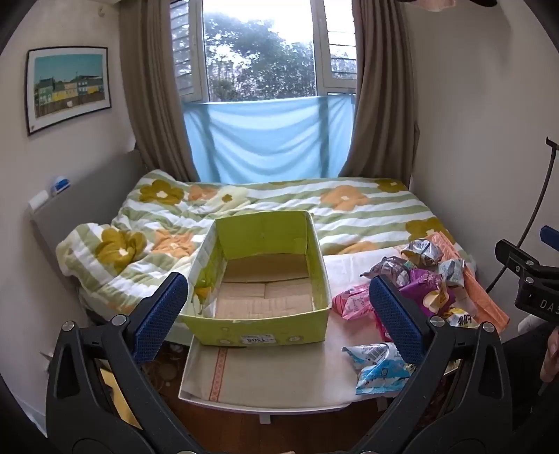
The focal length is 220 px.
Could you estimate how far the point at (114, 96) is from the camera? about 101.8 cm
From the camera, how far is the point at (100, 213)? about 86.3 cm
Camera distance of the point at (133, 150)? about 125.0 cm
